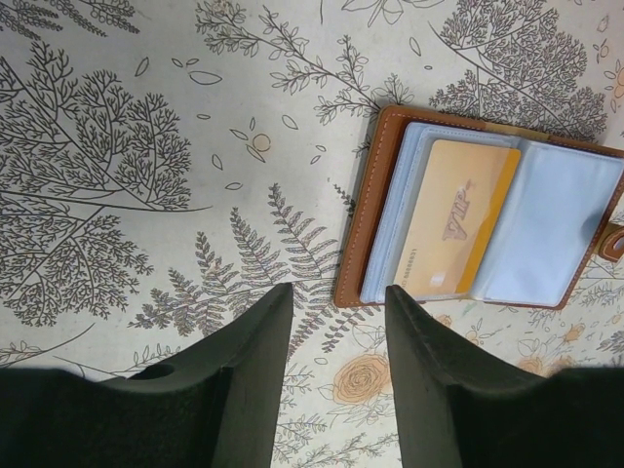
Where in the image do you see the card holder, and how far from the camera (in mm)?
[486,219], 214 mm

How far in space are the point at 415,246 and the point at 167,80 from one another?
0.131 meters

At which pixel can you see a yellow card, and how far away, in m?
(456, 219), 0.207 m

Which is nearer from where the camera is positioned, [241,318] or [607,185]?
[241,318]

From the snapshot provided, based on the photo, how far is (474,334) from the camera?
0.890 feet

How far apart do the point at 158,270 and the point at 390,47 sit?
5.32 inches

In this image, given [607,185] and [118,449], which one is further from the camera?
[607,185]

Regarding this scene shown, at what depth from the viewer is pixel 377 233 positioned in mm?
198

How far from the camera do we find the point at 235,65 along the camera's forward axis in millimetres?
158

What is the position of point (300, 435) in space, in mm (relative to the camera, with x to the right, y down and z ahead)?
(-7, 126, 260)

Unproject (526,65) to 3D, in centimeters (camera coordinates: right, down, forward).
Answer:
(10.3, -8.1, 19.4)

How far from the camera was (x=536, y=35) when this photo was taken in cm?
18.9

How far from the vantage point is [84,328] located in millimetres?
185

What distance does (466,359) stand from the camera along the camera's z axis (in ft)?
0.261

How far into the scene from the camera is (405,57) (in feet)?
0.574

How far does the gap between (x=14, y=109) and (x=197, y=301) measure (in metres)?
0.099

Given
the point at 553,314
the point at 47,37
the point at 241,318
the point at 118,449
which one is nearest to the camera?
the point at 118,449

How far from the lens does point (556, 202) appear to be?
0.216 meters

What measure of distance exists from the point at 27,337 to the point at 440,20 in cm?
21.5
